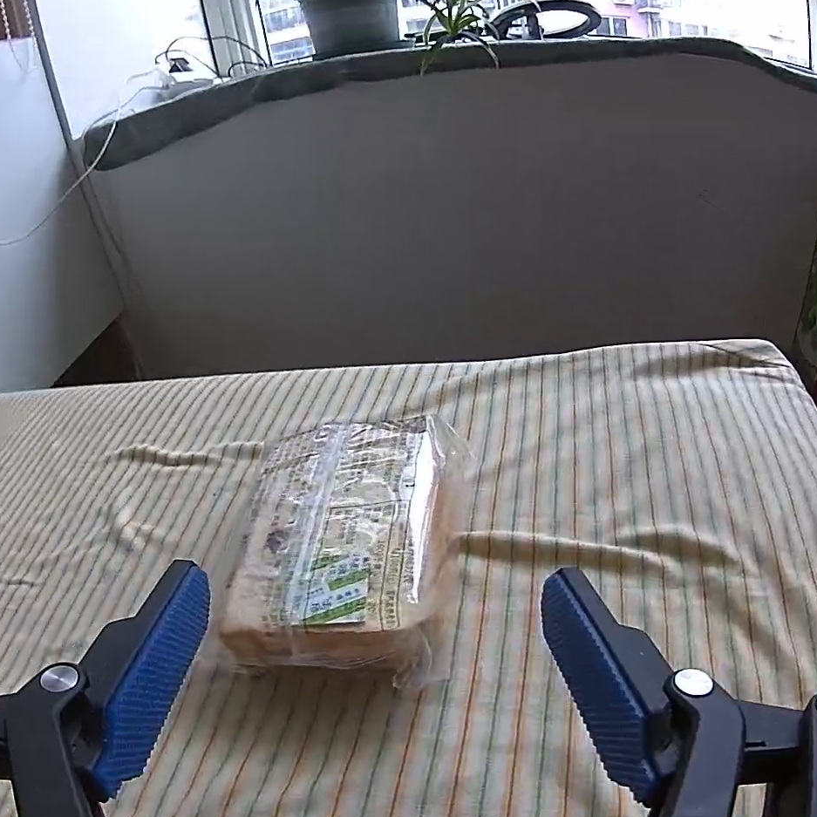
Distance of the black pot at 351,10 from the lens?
55.1cm
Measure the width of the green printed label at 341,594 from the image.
2.2cm
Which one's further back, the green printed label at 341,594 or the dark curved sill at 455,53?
The dark curved sill
